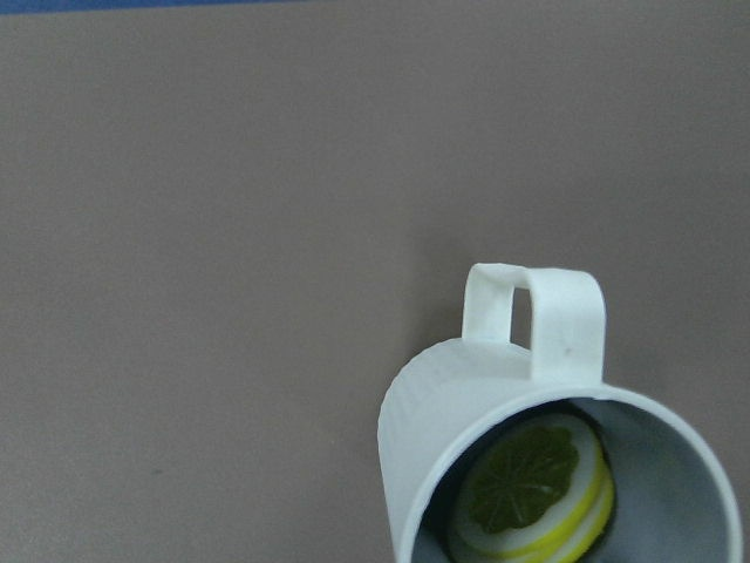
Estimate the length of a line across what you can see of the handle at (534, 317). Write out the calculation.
Actual size: about 2.6 cm
Opposite edges: (530, 366), (539, 269)
Size in pixels = sqrt((539 - 530)^2 + (366 - 269)^2) = 97 px
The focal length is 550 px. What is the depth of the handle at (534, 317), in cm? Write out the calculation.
Distance from the camera = focal length * actual size / size in pixels = 550 * 2.6 / 97 = 14.7 cm
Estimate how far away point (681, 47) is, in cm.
21.9
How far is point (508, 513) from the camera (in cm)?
17.7
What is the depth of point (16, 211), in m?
0.205
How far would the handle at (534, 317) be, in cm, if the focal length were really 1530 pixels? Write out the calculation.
Distance from the camera = focal length * actual size / size in pixels = 1530 * 2.6 / 97 = 41.0 cm
